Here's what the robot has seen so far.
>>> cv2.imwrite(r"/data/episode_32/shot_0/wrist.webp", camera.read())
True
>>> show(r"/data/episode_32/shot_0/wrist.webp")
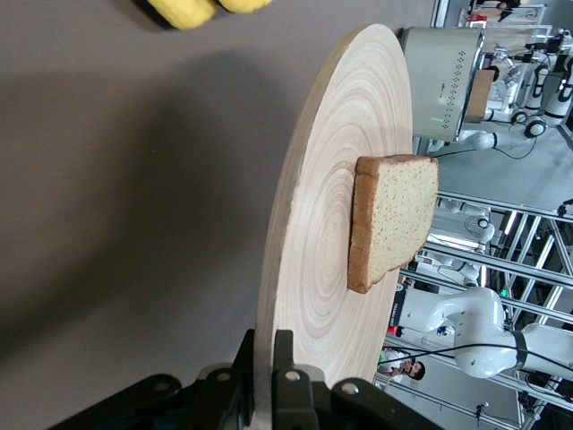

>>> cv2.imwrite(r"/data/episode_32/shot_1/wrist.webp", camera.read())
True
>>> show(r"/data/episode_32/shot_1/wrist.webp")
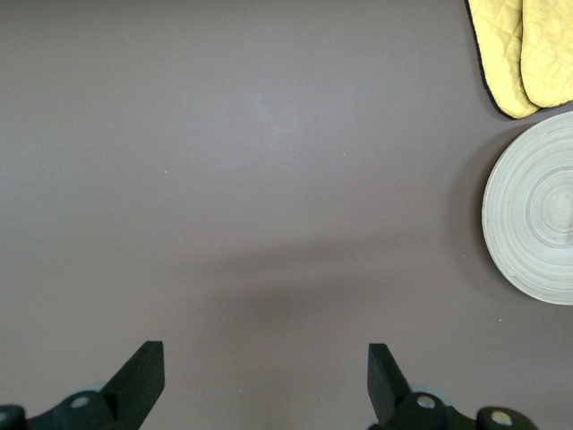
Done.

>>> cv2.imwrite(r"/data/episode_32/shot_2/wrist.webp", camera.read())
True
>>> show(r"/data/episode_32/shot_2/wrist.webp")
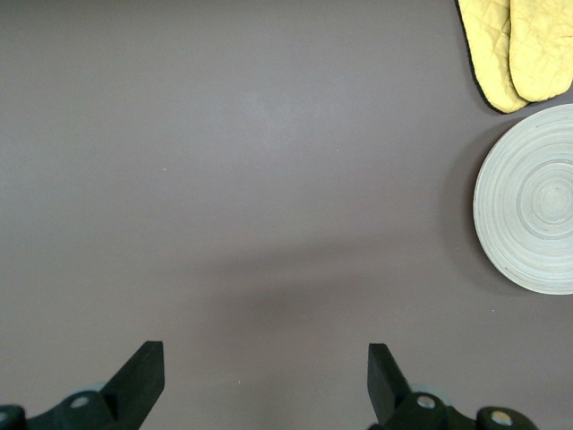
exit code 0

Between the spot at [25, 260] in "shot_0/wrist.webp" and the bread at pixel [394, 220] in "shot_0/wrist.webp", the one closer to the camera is the spot at [25, 260] in "shot_0/wrist.webp".
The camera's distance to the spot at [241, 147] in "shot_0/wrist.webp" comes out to 12 inches.
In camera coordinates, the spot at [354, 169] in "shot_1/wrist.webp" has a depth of 21 inches.
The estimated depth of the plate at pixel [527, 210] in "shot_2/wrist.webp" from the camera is 22 inches.
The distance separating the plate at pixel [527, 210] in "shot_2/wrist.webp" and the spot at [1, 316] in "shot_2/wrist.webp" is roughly 35 inches.
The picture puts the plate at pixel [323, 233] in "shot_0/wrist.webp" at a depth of 9 inches.
